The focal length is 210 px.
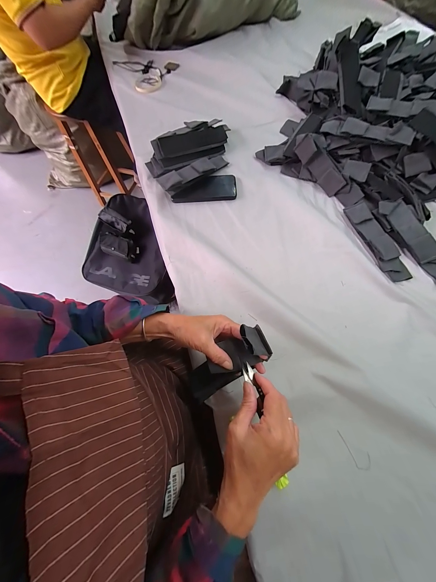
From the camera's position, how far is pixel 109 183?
1500 millimetres

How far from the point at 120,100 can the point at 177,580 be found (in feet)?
3.792

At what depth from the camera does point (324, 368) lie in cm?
36.3

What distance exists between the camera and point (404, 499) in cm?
30.5

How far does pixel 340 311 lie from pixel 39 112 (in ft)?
5.574

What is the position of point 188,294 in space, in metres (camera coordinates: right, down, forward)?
(-0.061, 0.007, 0.441)

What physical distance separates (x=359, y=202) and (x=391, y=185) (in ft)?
0.259

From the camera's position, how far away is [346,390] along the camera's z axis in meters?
0.351

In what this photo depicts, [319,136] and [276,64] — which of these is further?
[276,64]

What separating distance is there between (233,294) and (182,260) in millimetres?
139

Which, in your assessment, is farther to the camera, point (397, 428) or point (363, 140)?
point (363, 140)

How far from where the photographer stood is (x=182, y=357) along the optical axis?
17.67 inches

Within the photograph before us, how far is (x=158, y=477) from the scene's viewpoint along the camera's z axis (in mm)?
291

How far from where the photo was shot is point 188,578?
21.5 centimetres

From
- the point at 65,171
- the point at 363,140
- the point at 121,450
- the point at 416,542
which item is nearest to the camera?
the point at 121,450

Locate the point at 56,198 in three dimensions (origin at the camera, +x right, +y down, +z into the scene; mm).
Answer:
(-1226, -708, 1622)

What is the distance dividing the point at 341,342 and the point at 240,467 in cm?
26.8

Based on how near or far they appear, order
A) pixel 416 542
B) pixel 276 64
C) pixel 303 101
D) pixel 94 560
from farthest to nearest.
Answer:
pixel 276 64, pixel 303 101, pixel 416 542, pixel 94 560

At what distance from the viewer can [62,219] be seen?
4.851 feet

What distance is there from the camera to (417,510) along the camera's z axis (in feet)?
0.988

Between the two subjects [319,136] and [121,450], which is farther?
[319,136]

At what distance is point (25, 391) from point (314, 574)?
41.0cm

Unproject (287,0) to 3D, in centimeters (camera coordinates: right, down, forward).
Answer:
(28.5, -118.1, 85.1)
